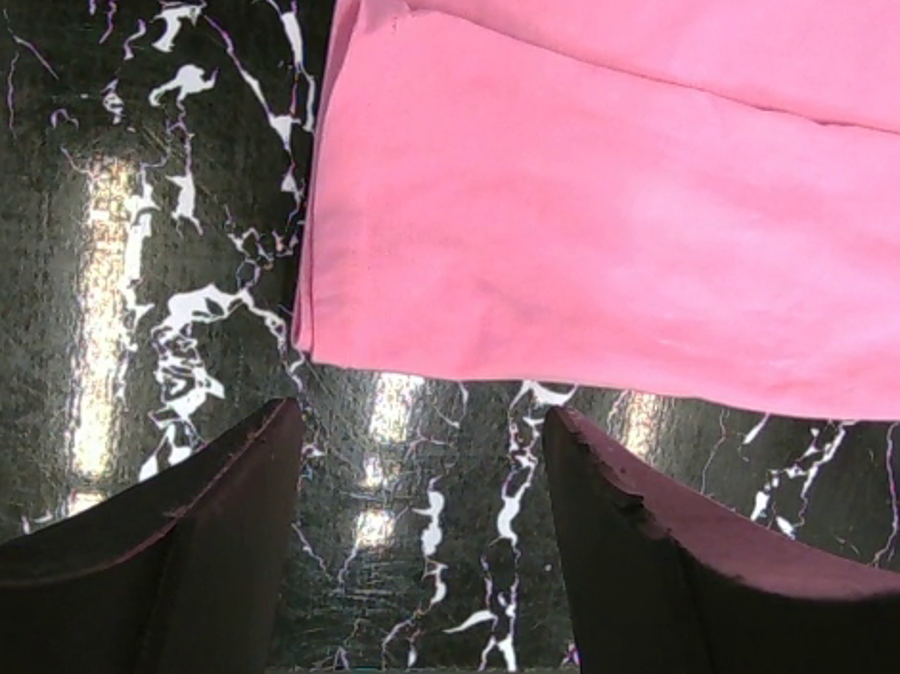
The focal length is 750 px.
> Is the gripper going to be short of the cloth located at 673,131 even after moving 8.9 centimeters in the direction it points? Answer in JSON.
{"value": true}
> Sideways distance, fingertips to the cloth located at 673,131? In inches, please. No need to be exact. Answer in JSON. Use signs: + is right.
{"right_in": 4}
